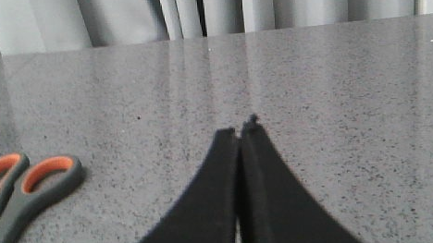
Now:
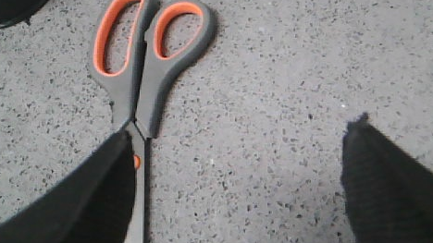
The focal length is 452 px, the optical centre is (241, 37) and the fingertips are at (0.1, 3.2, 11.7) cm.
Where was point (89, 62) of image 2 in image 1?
out of view
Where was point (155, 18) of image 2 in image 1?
[28, 169]
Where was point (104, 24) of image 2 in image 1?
out of view
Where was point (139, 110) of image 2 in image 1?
out of view
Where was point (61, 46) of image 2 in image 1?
out of view
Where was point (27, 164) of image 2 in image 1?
out of view
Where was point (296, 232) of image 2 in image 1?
out of view
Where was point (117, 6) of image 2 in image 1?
out of view
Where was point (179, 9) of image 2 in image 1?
[51, 164]
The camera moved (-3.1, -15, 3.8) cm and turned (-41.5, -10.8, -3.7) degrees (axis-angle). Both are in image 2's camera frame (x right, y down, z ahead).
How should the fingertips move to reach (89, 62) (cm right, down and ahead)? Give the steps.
Same point in image 1: out of view, so can't triangulate
Depth ≈ 28.1 cm
Right of the camera = (x - centre x) × depth / focal length = (89 - 241) × 28.1 / 452 = -9.4 cm
Down from the camera = (y - centre y) × depth / focal length = (62 - 37) × 28.1 / 452 = 1.6 cm
From the fingertips = (right, down, depth) - fingertips = (-9.4, 1.6, 28.1) - (0.1, 3.2, 11.7) = (-9.5, -1.6, 16.4) cm
Between the fingers? no
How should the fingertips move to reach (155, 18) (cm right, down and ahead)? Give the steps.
Same point in image 1: (28, 169)
Lens distortion: small
Corrected for the turn = (28, 169) rotated by (41.5, 10.8, 3.7) degrees = (120, -186)
Parallax in y = -186 - 18 = -204 px
Pixels from centre = -186 - 37 = -223 px
Depth = (focal length × move down - pixels from centre × move ahead) / parallax = (452 × (-15) - (-223) × 3.8) / (-204) = (-6780 - (-847.4)) / (-204) = -5932.6 / (-204) = 29.1 cm
Right of the camera = (x - centre x) × depth / focal length = (155 - 241) × 29.1 / 452 = -5.5 cm
Down from the camera = (y - centre y) × depth / focal length = (18 - 37) × 29.1 / 452 = -1.2 cm
From the fingertips = (right, down, depth) - fingertips = (-5.5, -1.2, 29.1) - (0.1, 3.2, 11.7) = (-5.6, -4.4, 17.4) cm
Between the fingers? no
